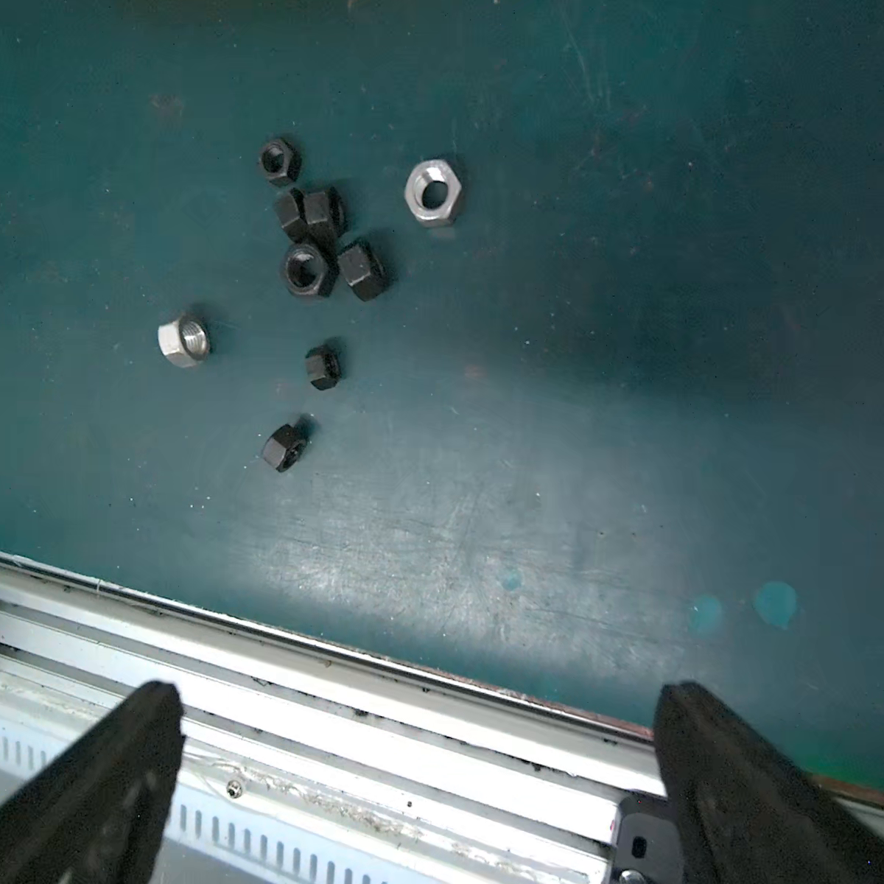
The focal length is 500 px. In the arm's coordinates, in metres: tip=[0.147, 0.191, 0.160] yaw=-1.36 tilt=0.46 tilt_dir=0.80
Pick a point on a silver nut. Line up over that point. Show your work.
Silver nut: pixel (435, 213)
Where the gripper would land: (492, 518)
Offset right in the picture ~ -0.028 m
Offset up in the picture ~ 0.134 m
Picture right, in the arm's axes = (cos(yaw), sin(yaw)) = (cos(-1.36), sin(-1.36)) = (0.209, -0.978)
Picture up, in the arm's axes = (-sin(yaw), cos(yaw)) = (0.978, 0.209)
Move = offset right * picture right + offset up * picture up = -0.028 * (0.209, -0.978) + 0.134 * (0.978, 0.209) = (0.125, 0.055) m
New position = tip + move = (0.147, 0.191) + (0.125, 0.055) = (0.272, 0.246) m
Length of the move = sqrt(0.125**2 + 0.055**2) = 0.137 m
Already lined up (within 0.02 m)? 0.137 >= 0.02, so no
